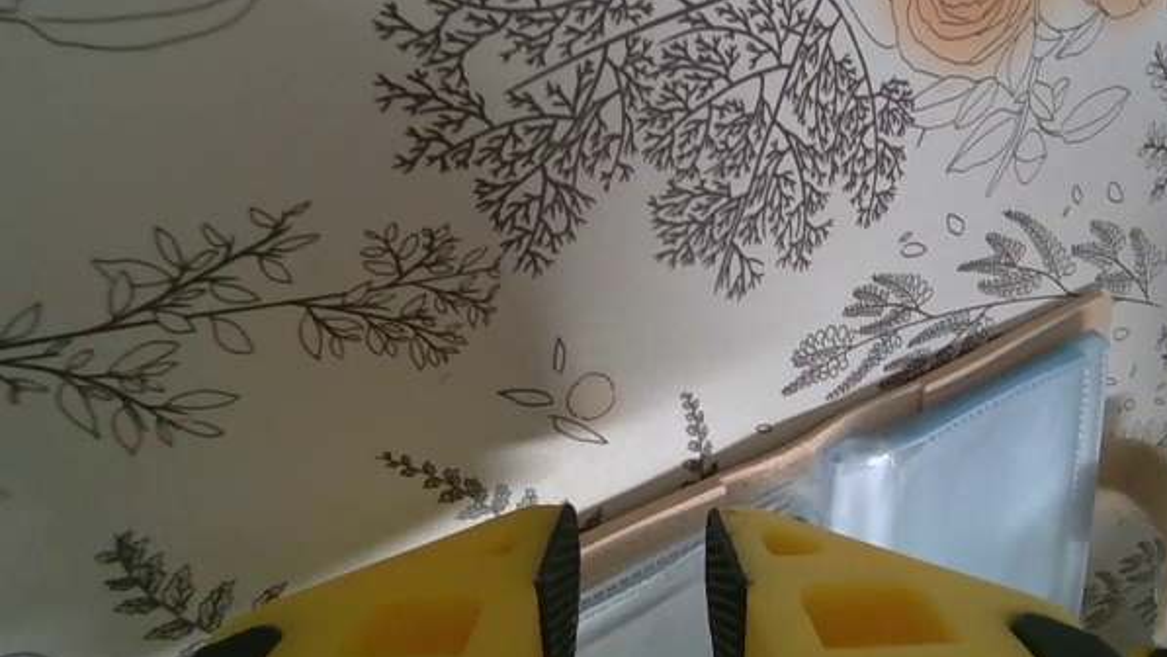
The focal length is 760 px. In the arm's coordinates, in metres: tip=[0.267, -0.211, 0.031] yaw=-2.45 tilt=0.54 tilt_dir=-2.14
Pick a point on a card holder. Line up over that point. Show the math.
Card holder: at (978, 466)
Where the gripper would land: (584, 472)
Offset right in the picture ≈ 0.082 m
Offset up in the picture ≈ -0.023 m
Picture right, in the arm's axes = (cos(yaw), sin(yaw)) = (cos(-2.45), sin(-2.45)) = (-0.770, -0.638)
Picture up, in the arm's axes = (-sin(yaw), cos(yaw)) = (0.638, -0.770)
Move = offset right × picture right + offset up × picture up = 0.082 × (-0.770, -0.638) + (-0.023) × (0.638, -0.770) = (-0.078, -0.035) m
New position = tip + move = (0.267, -0.211) + (-0.078, -0.035) = (0.189, -0.246) m
Length of the move = √((-0.078)² + (-0.035)²) = 0.085 m
Lined up to begin with (within 0.02 m)? 0.085 ≥ 0.02, so no
